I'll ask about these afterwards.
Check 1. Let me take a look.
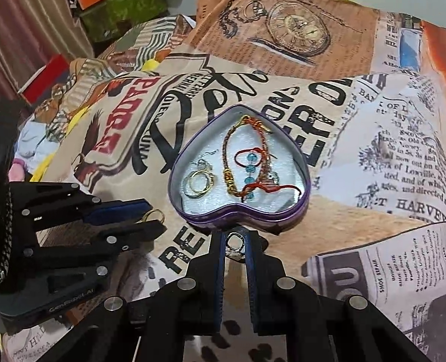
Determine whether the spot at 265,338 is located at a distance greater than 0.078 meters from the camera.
yes
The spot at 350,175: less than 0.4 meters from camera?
yes
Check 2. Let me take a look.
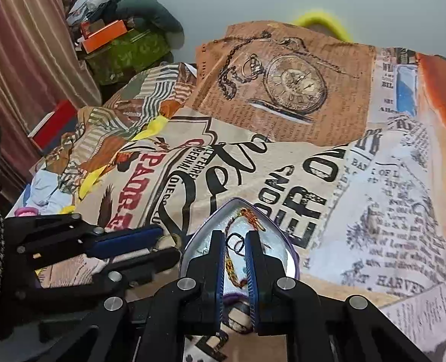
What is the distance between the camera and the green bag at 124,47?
1.175 meters
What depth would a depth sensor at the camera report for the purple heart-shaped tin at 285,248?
0.178 meters
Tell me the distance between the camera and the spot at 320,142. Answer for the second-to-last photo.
0.191 meters
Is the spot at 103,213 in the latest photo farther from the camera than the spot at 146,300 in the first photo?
yes
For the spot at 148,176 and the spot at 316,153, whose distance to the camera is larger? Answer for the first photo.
the spot at 148,176
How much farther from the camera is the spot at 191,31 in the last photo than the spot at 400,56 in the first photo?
0.997 meters
